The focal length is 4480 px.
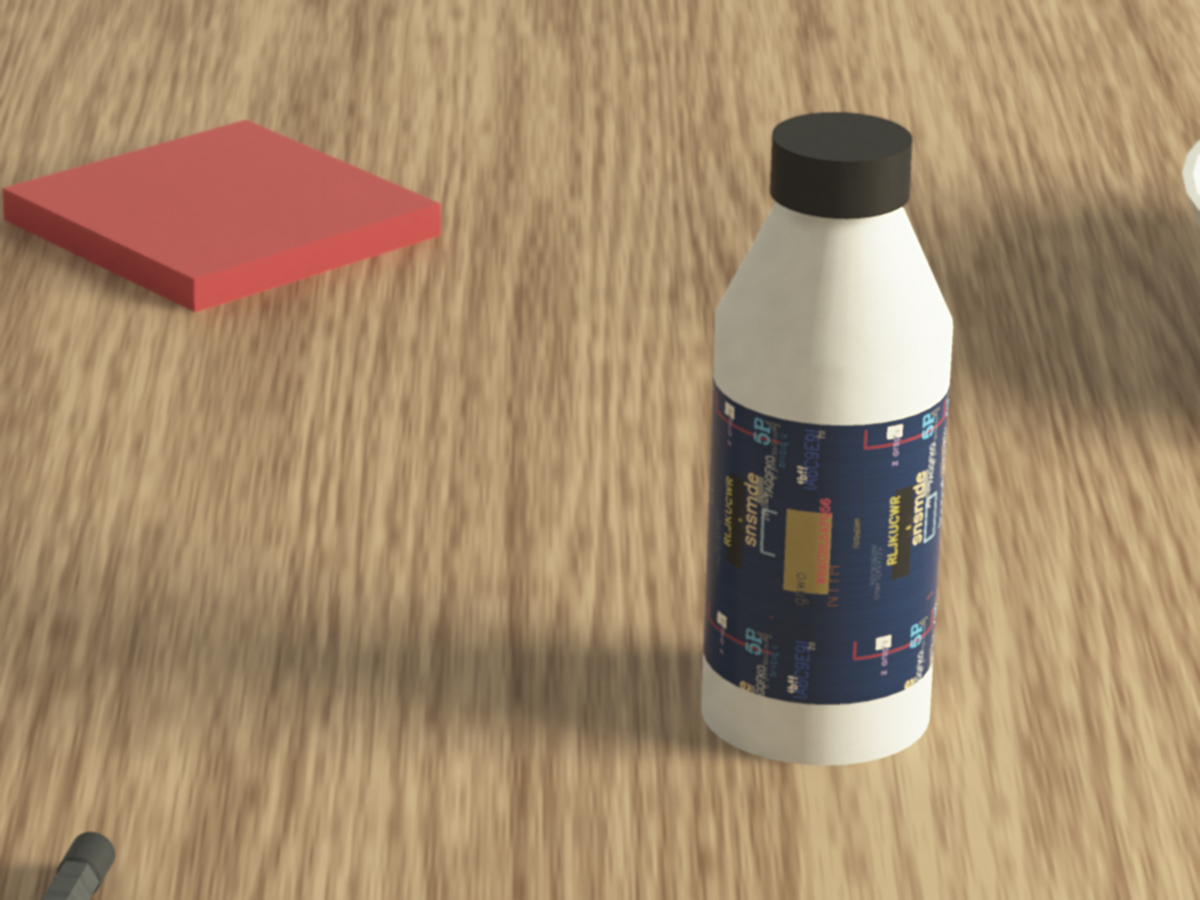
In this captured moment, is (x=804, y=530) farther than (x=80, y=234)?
No

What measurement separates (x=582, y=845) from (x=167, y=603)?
148mm

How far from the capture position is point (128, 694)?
1.008 metres

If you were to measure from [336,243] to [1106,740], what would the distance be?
0.326m

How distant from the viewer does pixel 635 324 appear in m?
1.209

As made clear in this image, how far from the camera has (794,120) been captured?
959 mm

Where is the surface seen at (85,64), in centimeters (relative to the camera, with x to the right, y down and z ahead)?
(-15.9, -11.9, 138.7)

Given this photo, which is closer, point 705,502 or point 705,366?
point 705,502

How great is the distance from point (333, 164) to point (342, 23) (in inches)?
5.97

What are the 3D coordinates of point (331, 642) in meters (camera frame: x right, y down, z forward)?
(-0.062, 0.044, 1.033)

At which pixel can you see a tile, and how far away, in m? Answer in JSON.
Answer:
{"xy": [221, 214], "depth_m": 1.248}

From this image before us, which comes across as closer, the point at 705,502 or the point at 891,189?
the point at 891,189

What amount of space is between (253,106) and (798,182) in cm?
44.2

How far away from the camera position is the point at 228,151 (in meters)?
1.293

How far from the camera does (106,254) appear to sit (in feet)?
4.046

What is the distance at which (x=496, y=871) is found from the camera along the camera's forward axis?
93.9 cm

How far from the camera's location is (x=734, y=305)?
0.959m

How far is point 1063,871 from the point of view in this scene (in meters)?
0.944
